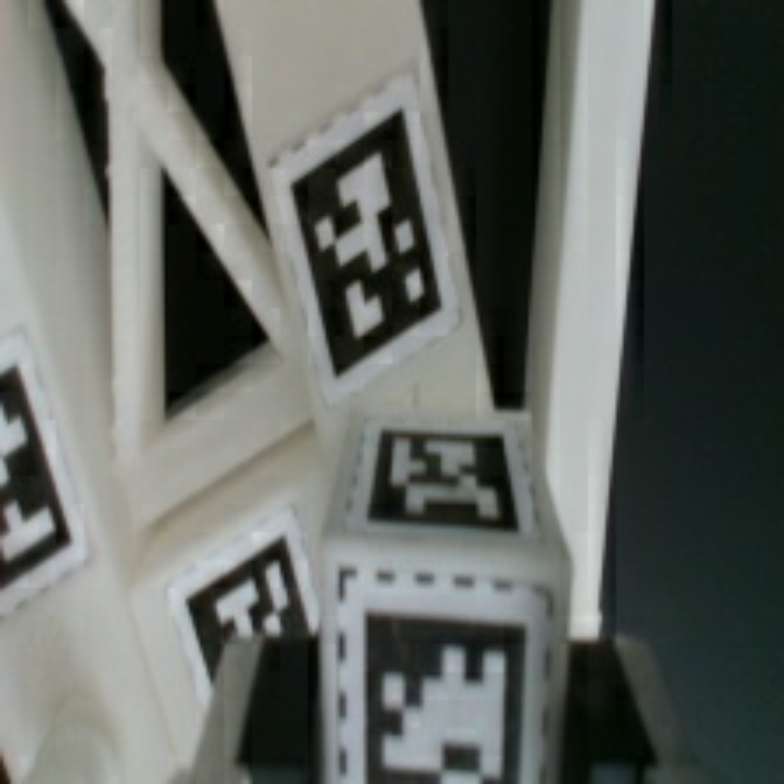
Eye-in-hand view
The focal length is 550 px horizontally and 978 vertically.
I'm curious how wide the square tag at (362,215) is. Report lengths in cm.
2.6 cm

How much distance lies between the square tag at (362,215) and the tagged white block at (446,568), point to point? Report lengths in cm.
4.5 cm

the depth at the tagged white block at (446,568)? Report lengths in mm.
64 mm

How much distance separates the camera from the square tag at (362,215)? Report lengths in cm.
9.7 cm

